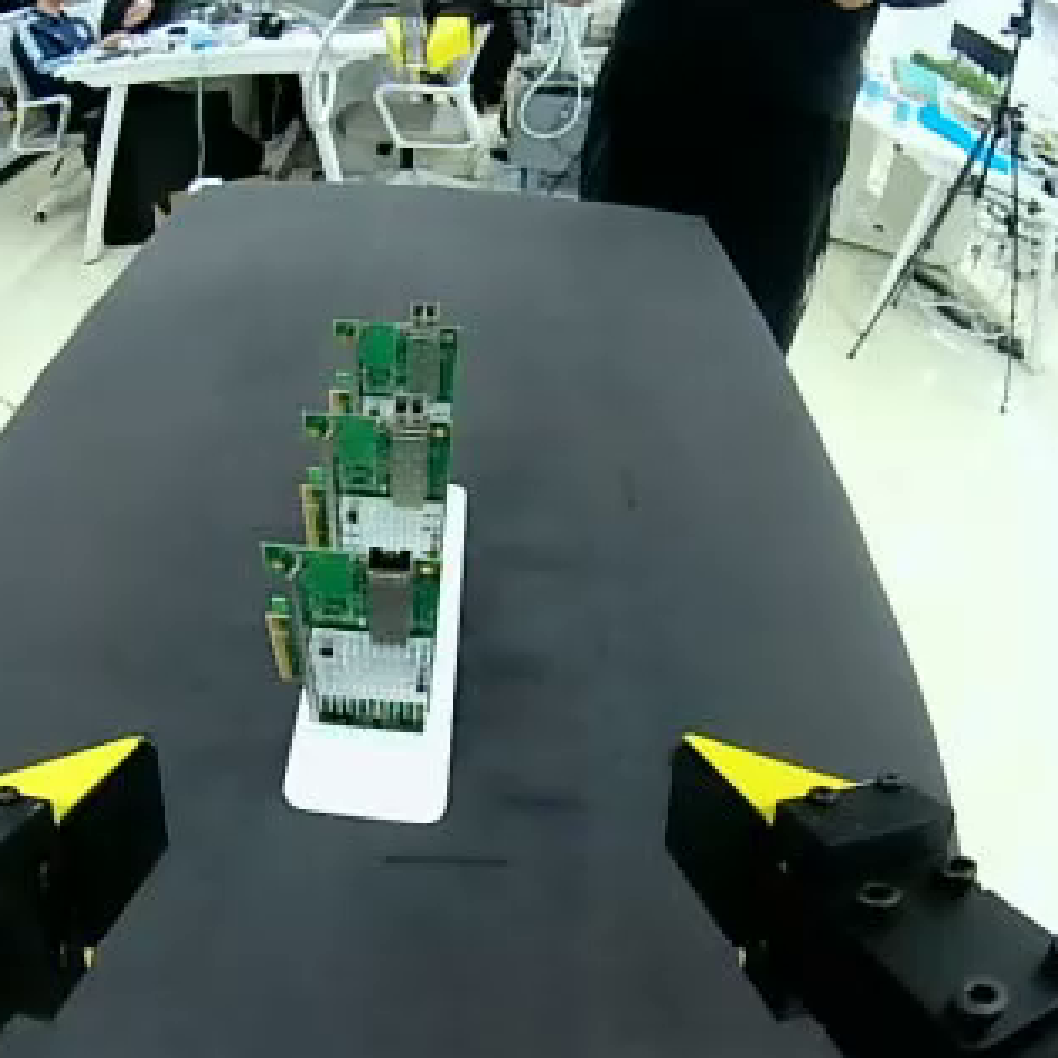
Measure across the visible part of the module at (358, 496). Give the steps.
Physical size ≈ 19.4 cm
Opposite edges: (338, 722), (374, 324)
Size in pixels = √((374 − 338)² + (722 − 324)²) = 400 px
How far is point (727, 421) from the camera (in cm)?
53.5
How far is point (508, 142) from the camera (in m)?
2.50
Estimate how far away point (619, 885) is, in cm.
29.5
